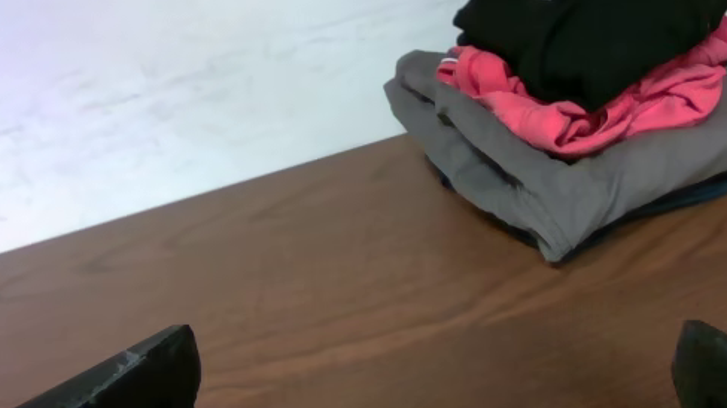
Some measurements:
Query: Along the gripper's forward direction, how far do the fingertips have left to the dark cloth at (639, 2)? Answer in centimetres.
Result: approx. 28.0 centimetres
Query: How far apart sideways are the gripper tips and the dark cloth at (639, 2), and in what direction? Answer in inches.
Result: right by 5.5 inches
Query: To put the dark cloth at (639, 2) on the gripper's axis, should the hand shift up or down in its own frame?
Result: up
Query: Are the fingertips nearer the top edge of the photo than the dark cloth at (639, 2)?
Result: no
